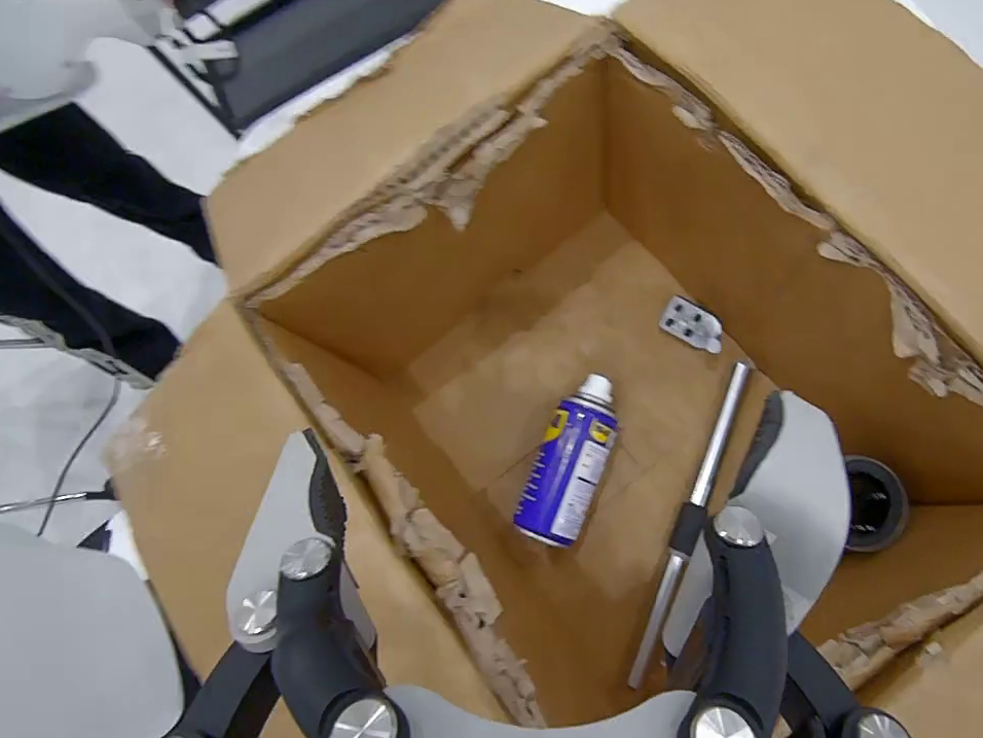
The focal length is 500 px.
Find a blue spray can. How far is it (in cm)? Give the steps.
Pixel: (568, 462)
Opposite edges: (539, 541), (604, 377)
Size in the image = √((604 - 539)² + (541 - 377)²) = 176 px
True size ≈ 11.5 cm
Distance from the camera = focal length × true size / size in the image = 500 × 11.5 / 176 = 32.7 cm
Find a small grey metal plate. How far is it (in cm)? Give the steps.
Pixel: (688, 322)
Opposite edges: (663, 309), (722, 341)
Size in the image = √((722 - 663)² + (341 - 309)²) = 67 px
True size ≈ 4.7 cm
Distance from the camera = focal length × true size / size in the image = 500 × 4.7 / 67 = 35.1 cm
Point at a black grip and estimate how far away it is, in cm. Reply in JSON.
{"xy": [693, 511], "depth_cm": 32.8}
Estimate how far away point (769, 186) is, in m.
0.224
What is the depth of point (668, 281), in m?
0.371
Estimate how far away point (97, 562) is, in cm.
35.9
